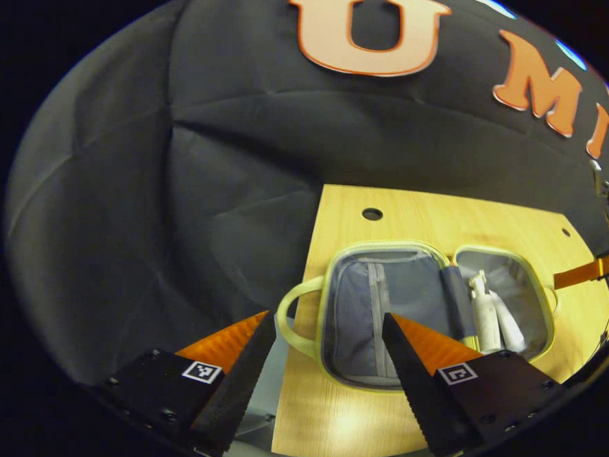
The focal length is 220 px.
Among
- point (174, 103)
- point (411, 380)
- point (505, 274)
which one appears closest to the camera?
point (411, 380)

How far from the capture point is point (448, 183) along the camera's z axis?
0.541m

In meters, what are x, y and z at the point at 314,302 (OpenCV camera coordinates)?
(0.016, 0.152, 0.375)

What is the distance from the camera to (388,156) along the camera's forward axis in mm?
513

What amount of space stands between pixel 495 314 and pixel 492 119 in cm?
49.5

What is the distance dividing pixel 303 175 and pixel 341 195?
13.3cm

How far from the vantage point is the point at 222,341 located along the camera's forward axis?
10.2 cm

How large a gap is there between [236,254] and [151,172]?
422 millimetres

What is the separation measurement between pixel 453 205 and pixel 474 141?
0.748 ft

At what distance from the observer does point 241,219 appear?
0.681 m

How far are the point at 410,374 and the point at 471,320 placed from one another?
0.941ft

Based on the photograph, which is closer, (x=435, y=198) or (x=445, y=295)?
(x=445, y=295)

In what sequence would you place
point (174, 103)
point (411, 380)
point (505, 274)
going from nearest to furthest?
point (411, 380), point (505, 274), point (174, 103)

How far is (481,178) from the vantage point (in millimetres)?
484

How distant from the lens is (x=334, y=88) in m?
0.378

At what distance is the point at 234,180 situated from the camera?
0.607 m

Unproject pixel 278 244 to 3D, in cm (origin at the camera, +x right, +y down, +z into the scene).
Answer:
(-9.3, 6.3, 76.0)

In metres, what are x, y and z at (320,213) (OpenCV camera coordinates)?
(0.043, -0.045, 0.586)

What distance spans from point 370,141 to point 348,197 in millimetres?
204

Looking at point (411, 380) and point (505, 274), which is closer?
point (411, 380)

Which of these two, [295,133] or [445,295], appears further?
[295,133]

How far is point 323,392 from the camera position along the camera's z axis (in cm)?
24.5

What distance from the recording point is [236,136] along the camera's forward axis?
514mm
